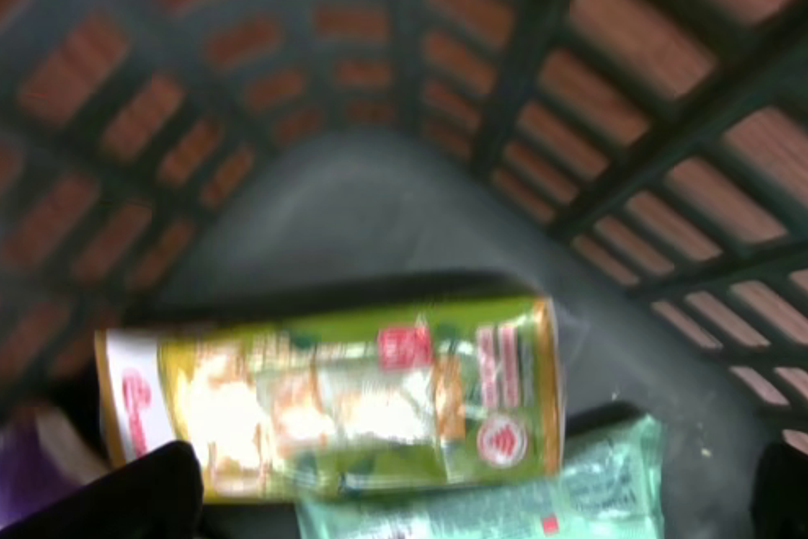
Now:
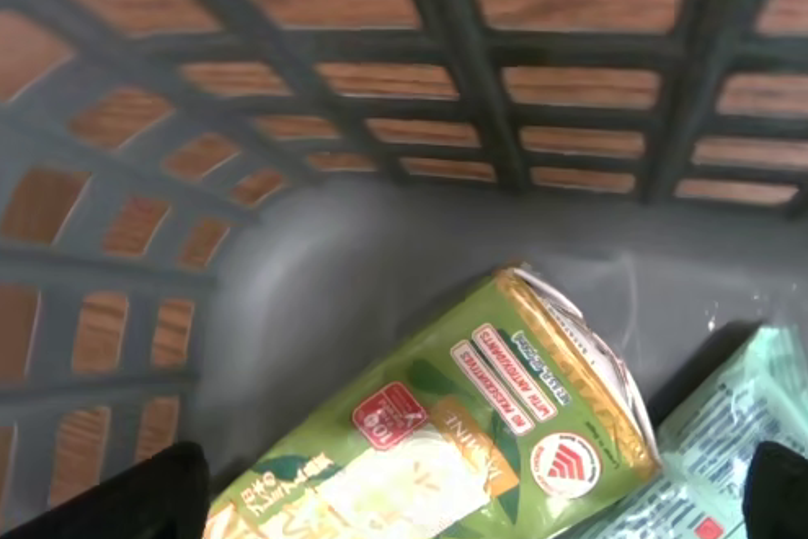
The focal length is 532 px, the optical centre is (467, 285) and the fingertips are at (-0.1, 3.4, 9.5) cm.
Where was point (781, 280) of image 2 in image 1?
[669, 391]
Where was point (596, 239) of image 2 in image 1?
[581, 300]
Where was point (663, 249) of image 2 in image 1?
[616, 331]
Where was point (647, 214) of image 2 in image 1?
[623, 306]
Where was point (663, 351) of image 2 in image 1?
[575, 396]
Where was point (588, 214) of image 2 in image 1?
[587, 280]
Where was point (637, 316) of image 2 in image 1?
[572, 363]
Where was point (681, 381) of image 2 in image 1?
[574, 422]
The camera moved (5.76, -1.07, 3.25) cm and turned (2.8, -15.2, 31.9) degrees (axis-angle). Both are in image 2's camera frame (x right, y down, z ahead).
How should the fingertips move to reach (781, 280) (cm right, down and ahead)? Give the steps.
Same point in image 1: (669, 391)
Lens distortion: small
With the camera's turn undone = (669, 391) rotated by (-2.8, 15.2, -31.9) degrees = (888, 249)
Disparity in x = 888 - 781 = 107 px
Pixels from centre = 888 - 467 = 421 px
Depth = (focal length * move right - pixels from centre * move ahead) / disparity = (532 * 5.76 - 421 * 3.25) / 107 = (3064.32 - 1368.25) / 107 = 1696.07 / 107 = 15.9 cm
Right of the camera = (x - centre x) * depth / focal length = (781 - 467) * 15.9 / 532 = 9.4 cm
Down from the camera = (y - centre y) * depth / focal length = (280 - 285) * 15.9 / 532 = -0.1 cm
From the fingertips = (right, down, depth) - fingertips = (9.4, -0.1, 15.9) - (-0.1, 3.4, 9.5) = (9.5, -3.5, 6.4) cm
Between the fingers? no
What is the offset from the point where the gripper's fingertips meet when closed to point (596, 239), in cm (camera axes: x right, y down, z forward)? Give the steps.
Same point in image 1: (581, 300)
Lens distortion: small
With the camera's turn undone = (581, 300) rotated by (-2.8, 15.2, -31.9) degrees = (731, 218)
Disparity in x = 731 - 596 = 135 px
Pixels from centre = 731 - 467 = 264 px
Depth = (focal length * move right - pixels from centre * move ahead) / disparity = (532 * 5.76 - 264 * 3.25) / 135 = (3064.32 - 858) / 135 = 2206.32 / 135 = 16.3 cm
Right of the camera = (x - centre x) * depth / focal length = (596 - 467) * 16.3 / 532 = 4.0 cm
Down from the camera = (y - centre y) * depth / focal length = (239 - 285) * 16.3 / 532 = -1.4 cm
From the fingertips = (right, down, depth) - fingertips = (4.0, -1.4, 16.3) - (-0.1, 3.4, 9.5) = (4.1, -4.8, 6.8) cm
Between the fingers? no
